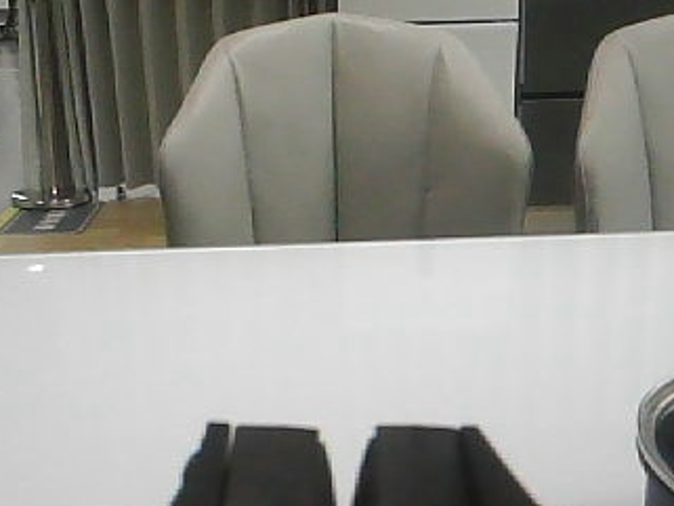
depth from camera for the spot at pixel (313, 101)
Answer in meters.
approx. 1.413 meters
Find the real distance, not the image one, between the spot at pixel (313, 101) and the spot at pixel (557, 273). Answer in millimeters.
approx. 642 millimeters
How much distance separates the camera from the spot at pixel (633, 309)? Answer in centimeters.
approx. 76.9 centimeters
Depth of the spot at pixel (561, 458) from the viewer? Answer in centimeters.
approx. 55.4 centimeters
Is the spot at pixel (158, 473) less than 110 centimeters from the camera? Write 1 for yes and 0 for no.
1
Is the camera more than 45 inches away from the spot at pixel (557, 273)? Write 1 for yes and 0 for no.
0
